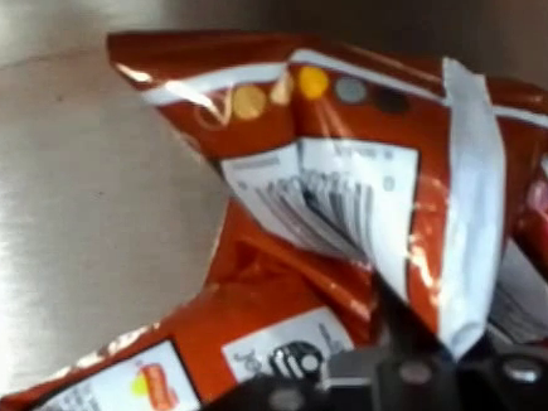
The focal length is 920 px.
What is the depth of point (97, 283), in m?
0.25
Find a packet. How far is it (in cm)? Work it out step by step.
Location: (406, 164)
Edges: (370, 265), (491, 78)
Size in the image = sqrt((491 - 370)^2 + (265 - 78)^2) = 223 px
Real size: about 3.7 cm
Distance = focal length * real size / size in the image = 920 * 3.7 / 223 = 15.3 cm
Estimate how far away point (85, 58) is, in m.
0.23
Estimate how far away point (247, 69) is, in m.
0.15
